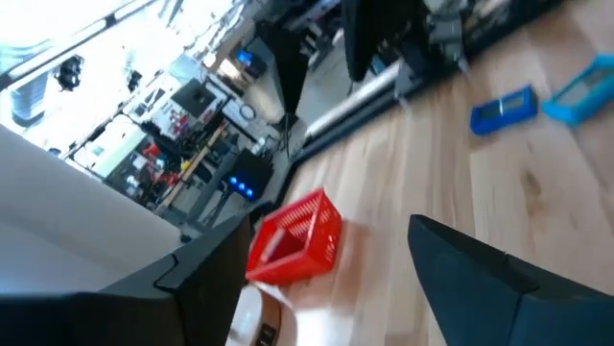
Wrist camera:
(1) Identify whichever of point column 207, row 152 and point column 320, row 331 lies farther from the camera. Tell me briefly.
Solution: Point column 207, row 152 is more distant.
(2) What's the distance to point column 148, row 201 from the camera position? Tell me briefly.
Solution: Approximately 3.33 metres.
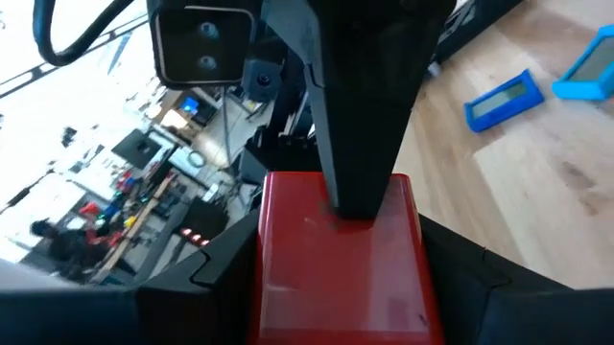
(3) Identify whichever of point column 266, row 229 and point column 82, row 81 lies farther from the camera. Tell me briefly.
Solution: Point column 82, row 81 is more distant.
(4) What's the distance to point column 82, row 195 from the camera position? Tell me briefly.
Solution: Approximately 3.21 metres.
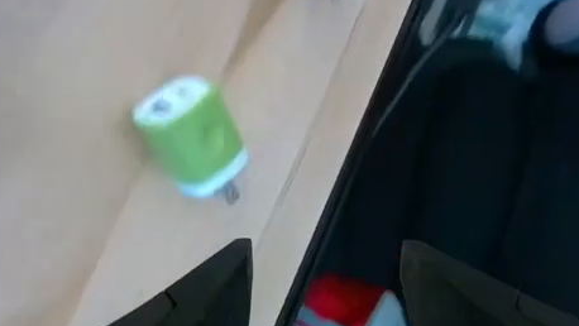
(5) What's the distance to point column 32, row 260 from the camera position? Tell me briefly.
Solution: Approximately 0.14 metres.
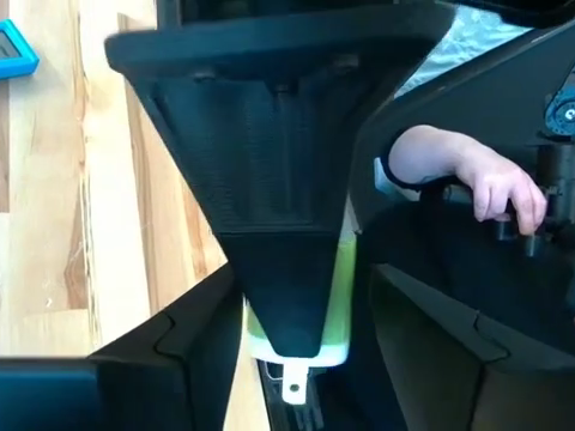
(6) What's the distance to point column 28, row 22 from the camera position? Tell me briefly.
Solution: Approximately 0.29 metres.
